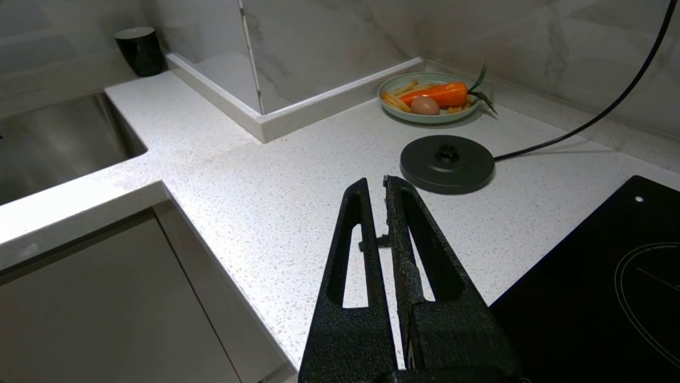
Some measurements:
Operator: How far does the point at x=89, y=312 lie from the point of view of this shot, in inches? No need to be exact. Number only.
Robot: 26
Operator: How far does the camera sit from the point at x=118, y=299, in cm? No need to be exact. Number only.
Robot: 69
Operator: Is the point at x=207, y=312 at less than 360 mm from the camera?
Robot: nope
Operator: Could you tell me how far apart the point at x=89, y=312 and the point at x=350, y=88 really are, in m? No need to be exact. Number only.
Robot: 0.62
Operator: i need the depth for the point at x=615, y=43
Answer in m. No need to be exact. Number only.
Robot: 0.56
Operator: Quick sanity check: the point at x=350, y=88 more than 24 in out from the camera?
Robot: yep
